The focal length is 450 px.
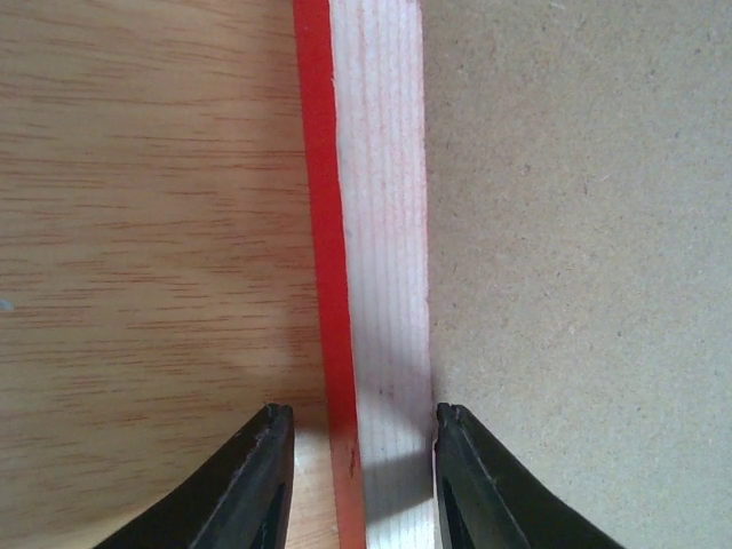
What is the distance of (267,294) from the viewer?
9.0 cm

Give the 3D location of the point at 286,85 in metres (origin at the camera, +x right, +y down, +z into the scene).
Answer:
(-0.014, -0.035, 0.083)

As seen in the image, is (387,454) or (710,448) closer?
(387,454)

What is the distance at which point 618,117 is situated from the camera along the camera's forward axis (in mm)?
103

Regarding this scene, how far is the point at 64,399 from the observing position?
0.080m

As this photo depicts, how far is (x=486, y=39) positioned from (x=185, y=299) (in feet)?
0.250

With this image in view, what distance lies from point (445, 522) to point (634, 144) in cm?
9.8

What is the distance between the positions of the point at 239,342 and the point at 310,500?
0.143 ft

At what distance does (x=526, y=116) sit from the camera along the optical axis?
9.3 cm

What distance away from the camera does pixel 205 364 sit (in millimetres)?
88

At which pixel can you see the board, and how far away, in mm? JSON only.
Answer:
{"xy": [572, 229], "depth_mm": 104}

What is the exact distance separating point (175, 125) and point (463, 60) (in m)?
0.055

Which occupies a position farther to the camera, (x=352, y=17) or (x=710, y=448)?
(x=710, y=448)

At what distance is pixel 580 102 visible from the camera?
9.8 cm

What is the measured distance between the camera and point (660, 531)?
0.486 feet

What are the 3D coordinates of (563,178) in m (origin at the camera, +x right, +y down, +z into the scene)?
(0.045, -0.021, 0.100)

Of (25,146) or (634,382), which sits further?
(634,382)

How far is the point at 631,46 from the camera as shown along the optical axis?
10.2 centimetres
